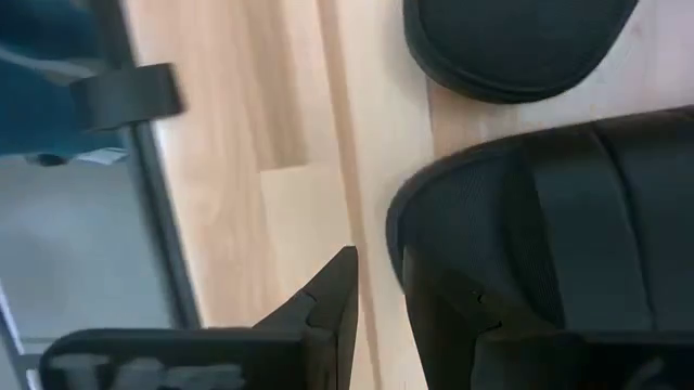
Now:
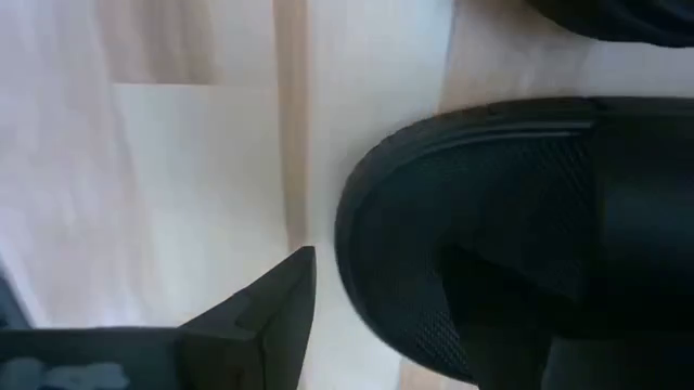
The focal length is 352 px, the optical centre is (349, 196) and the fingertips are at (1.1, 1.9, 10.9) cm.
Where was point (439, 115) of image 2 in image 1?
[434, 158]
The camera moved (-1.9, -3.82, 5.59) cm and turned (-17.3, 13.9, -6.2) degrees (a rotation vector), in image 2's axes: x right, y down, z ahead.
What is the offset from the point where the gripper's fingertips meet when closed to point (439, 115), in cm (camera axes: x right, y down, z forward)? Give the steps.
Match in image 1: (434, 158)
Lens distortion: small
Without the rotation = (434, 158) rotated by (17.3, -13.9, 6.2) degrees = (359, 52)
Disparity in x = 359 - 439 = -80 px
Pixels from centre = 359 - 349 = 10 px
Depth = (focal length * move right - pixels from centre * move ahead) / disparity = (352 * (-1.9) - 10 * 5.59) / (-80) = (-668.8 - 55.9) / (-80) = -724.7 / (-80) = 9.1 cm
Right of the camera = (x - centre x) * depth / focal length = (439 - 349) * 9.1 / 352 = 2.3 cm
Down from the camera = (y - centre y) * depth / focal length = (115 - 196) * 9.1 / 352 = -2.1 cm
Offset = (right, down, depth) - fingertips = (2.3, -2.1, 9.1) - (1.1, 1.9, 10.9) = (1.2, -4.0, -1.8) cm
Is that point where the fingertips would close? no
